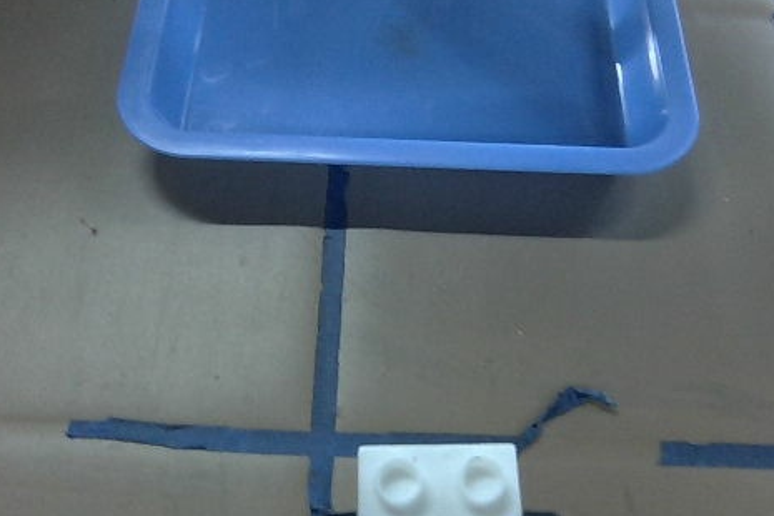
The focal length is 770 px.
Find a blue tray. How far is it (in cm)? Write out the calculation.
Pixel: (510, 40)
Edges: (135, 28), (679, 28)
Size in the image = 679 - 135 = 544 px
True size ≈ 26.5 cm
Depth = focal length * true size / size in the image = 770 * 26.5 / 544 = 37.5 cm
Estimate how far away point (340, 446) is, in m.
0.31
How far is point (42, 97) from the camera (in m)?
0.39
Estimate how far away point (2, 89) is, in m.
0.39
